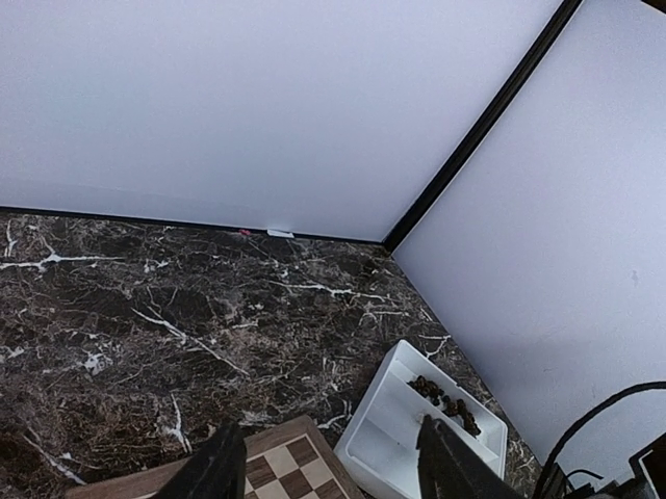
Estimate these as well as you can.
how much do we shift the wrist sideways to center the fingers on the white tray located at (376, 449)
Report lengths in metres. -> 0.067 to the right
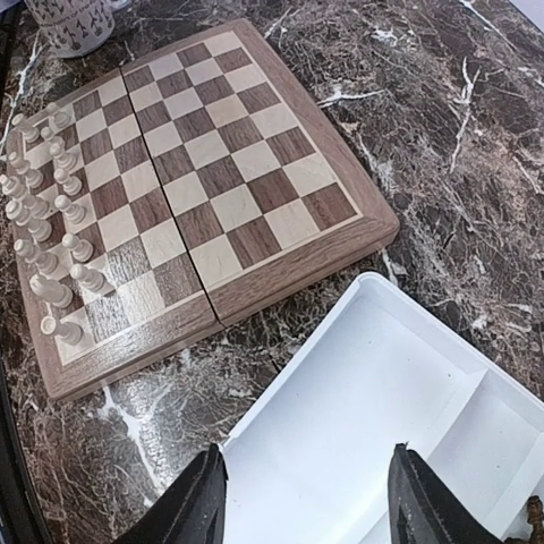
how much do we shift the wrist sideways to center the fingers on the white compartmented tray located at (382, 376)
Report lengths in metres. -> 0.052 to the right
